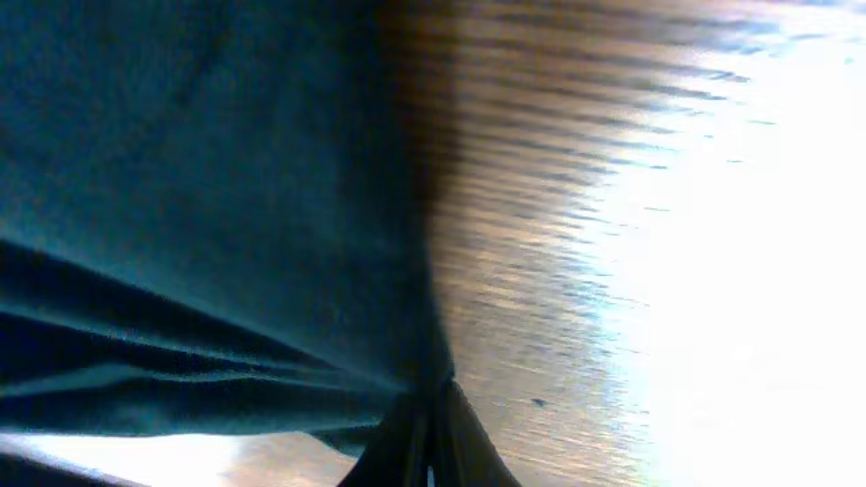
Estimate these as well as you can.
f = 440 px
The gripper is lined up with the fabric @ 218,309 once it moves 42 millimetres to the left and 23 millimetres up.
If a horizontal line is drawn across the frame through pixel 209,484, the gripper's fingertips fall above it.
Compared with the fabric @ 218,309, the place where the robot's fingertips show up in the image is lower.
